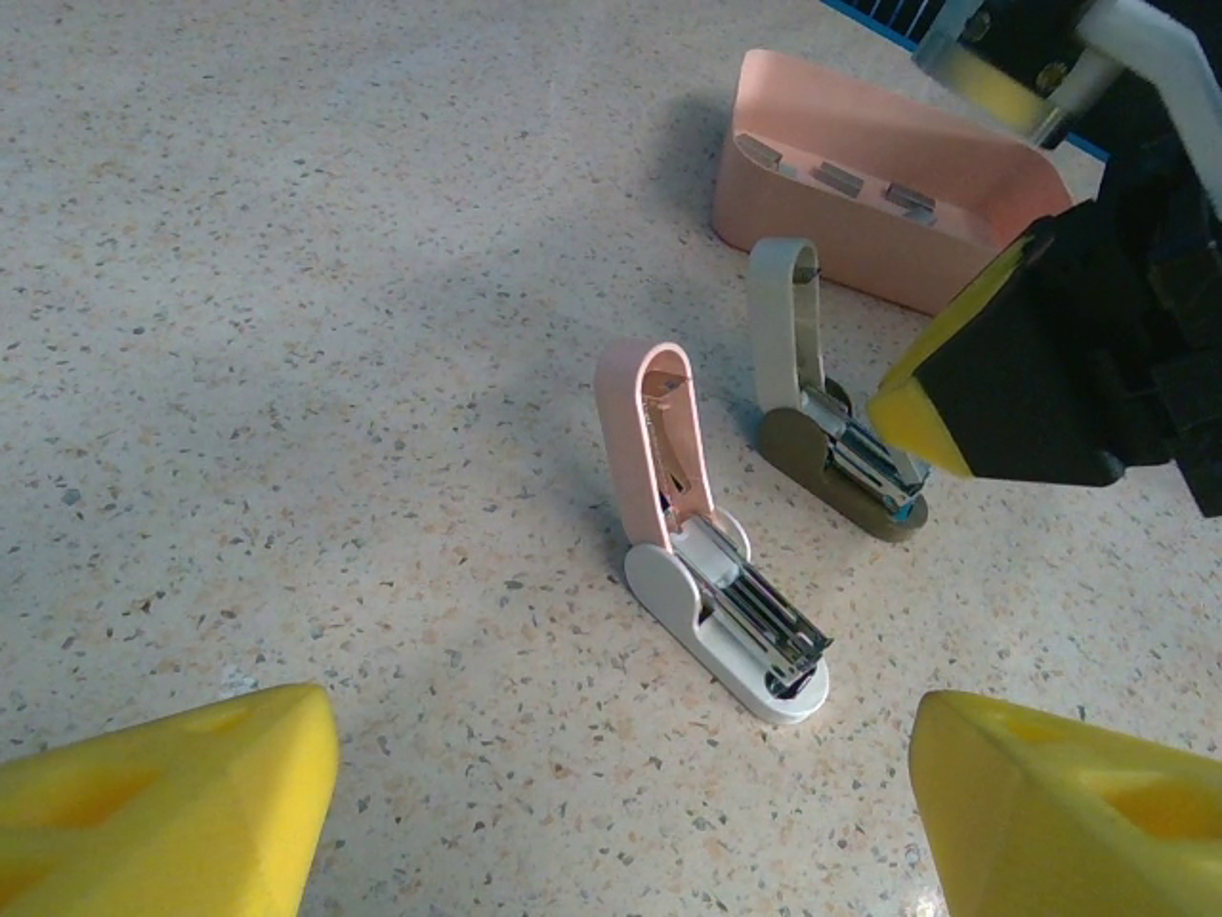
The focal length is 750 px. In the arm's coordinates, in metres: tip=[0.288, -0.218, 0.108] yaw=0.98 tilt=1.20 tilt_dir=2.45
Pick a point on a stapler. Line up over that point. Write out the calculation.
Stapler: pixel (690, 572)
Where the gripper would land: (506, 886)
Gap right in the image: about 0.038 m
Gap up in the image: about 0.074 m
Image right, in the arm's axes = (cos(yaw), sin(yaw)) = (cos(0.98), sin(0.98)) = (0.557, 0.830)
Image up, in the arm's axes = (-sin(yaw), cos(yaw)) = (-0.830, 0.557)
Move = gap right * image right + gap up * image up = 0.038 * (0.557, 0.830) + 0.074 * (-0.830, 0.557) = (-0.040, 0.073) m
Target = tip + move = (0.288, -0.218) + (-0.040, 0.073) = (0.248, -0.145) m
Length of the move = sqrt((-0.040)^2 + 0.073^2) = 0.083 m
Lined up before moving (within 0.02 m)? 0.083 >= 0.02, so no
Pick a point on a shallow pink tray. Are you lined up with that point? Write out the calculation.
Shallow pink tray: pixel (816, 115)
Where the gripper would land: (506, 886)
Gap right in the image: about 0.125 m
Gap up in the image: about 0.377 m
Image right, in the arm's axes = (cos(yaw), sin(yaw)) = (cos(0.98), sin(0.98)) = (0.557, 0.830)
Image up, in the arm's axes = (-sin(yaw), cos(yaw)) = (-0.830, 0.557)
Move = gap right * image right + gap up * image up = 0.125 * (0.557, 0.830) + 0.377 * (-0.830, 0.557) = (-0.243, 0.314) m
Target = tip + move = (0.288, -0.218) + (-0.243, 0.314) = (0.045, 0.096) m
Length of the move = sqrt((-0.243)^2 + 0.314^2) = 0.397 m
Lined up (within 0.02 m)? 0.397 >= 0.02, so no
